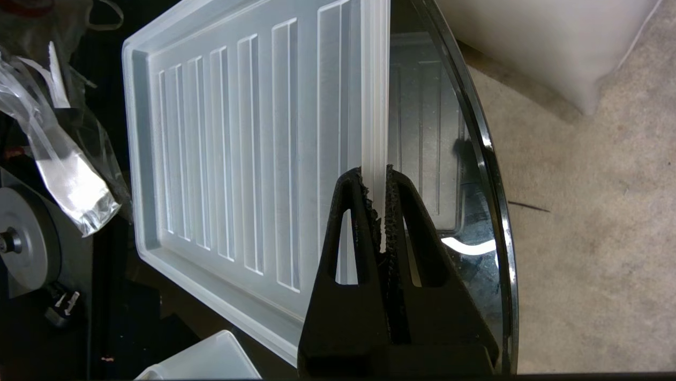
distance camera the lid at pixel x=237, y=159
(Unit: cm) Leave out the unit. 22.1
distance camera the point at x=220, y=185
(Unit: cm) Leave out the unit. 23.6
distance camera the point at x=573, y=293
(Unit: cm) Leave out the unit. 54.1
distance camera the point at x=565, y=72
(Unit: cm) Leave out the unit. 42.1
